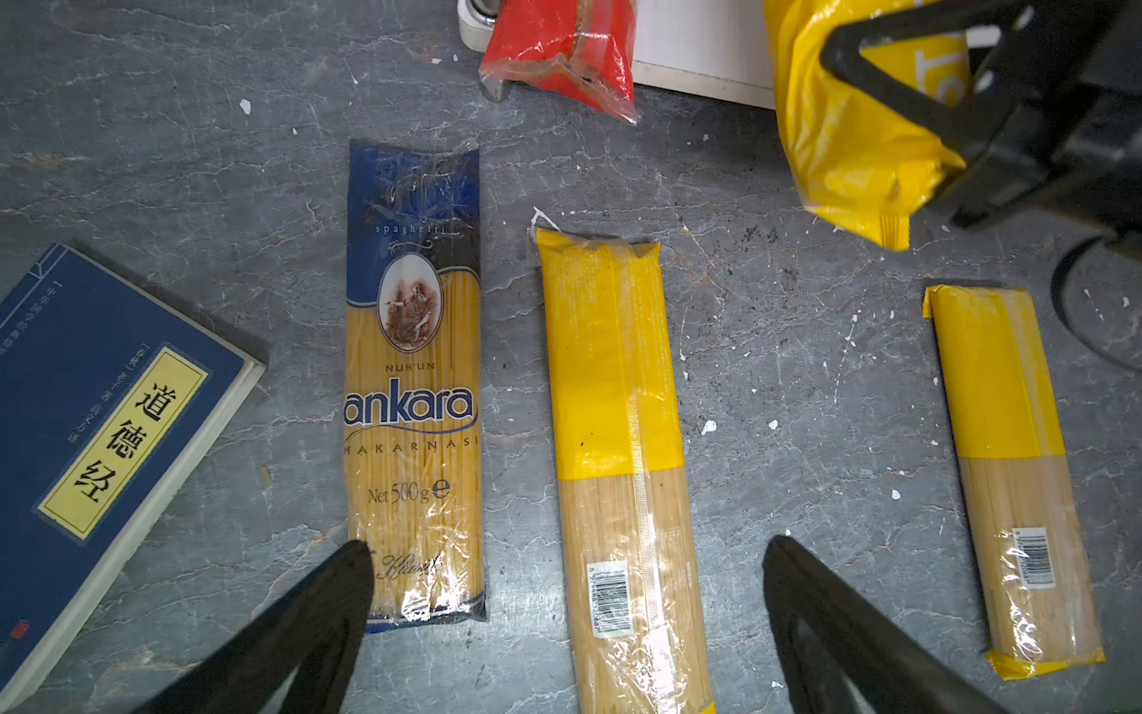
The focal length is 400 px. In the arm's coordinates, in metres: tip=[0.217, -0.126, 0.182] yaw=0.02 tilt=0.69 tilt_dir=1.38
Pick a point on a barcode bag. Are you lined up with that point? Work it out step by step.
Barcode bag: pixel (620, 462)
Where the gripper would land if lowered straight down: (521, 479)
Error right in the image ≈ 0.059 m
Error up in the image ≈ 0.011 m
Image right, in the arm's axes = (cos(yaw), sin(yaw)) = (cos(0.02), sin(0.02)) = (1.000, 0.020)
Image up, in the arm's axes = (-sin(yaw), cos(yaw)) = (-0.020, 1.000)
Move = error right * image right + error up * image up = 0.059 * (1.000, 0.020) + 0.011 * (-0.020, 1.000) = (0.059, 0.012) m
Goal = tip + move = (0.217, -0.126) + (0.059, 0.012) = (0.276, -0.114) m
Distance to move = sqrt(0.059^2 + 0.012^2) = 0.060 m
Lined up (within 0.02 m)? 0.060 >= 0.02, so no
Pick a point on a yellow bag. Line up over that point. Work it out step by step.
Yellow bag: pixel (870, 165)
Where the gripper would land if lowered straight down: (521, 479)
Error right in the image ≈ 0.139 m
Error up in the image ≈ 0.133 m
Image right, in the arm's axes = (cos(yaw), sin(yaw)) = (cos(0.02), sin(0.02)) = (1.000, 0.020)
Image up, in the arm's axes = (-sin(yaw), cos(yaw)) = (-0.020, 1.000)
Move = error right * image right + error up * image up = 0.139 * (1.000, 0.020) + 0.133 * (-0.020, 1.000) = (0.136, 0.136) m
Goal = tip + move = (0.217, -0.126) + (0.136, 0.136) = (0.353, 0.010) m
Distance to move = sqrt(0.136^2 + 0.136^2) = 0.192 m
Lined up before moving (within 0.02 m)? 0.192 >= 0.02, so no
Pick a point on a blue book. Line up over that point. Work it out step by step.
Blue book: pixel (125, 388)
Where the gripper would land if lowered straight down: (521, 479)
Error right in the image ≈ -0.218 m
Error up in the image ≈ 0.052 m
Image right, in the arm's axes = (cos(yaw), sin(yaw)) = (cos(0.02), sin(0.02)) = (1.000, 0.020)
Image up, in the arm's axes = (-sin(yaw), cos(yaw)) = (-0.020, 1.000)
Move = error right * image right + error up * image up = -0.218 * (1.000, 0.020) + 0.052 * (-0.020, 1.000) = (-0.219, 0.048) m
Goal = tip + move = (0.217, -0.126) + (-0.219, 0.048) = (-0.002, -0.078) m
Distance to move = sqrt((-0.219)^2 + 0.048^2) = 0.224 m
Lined up before moving (within 0.02 m)? 0.224 >= 0.02, so no
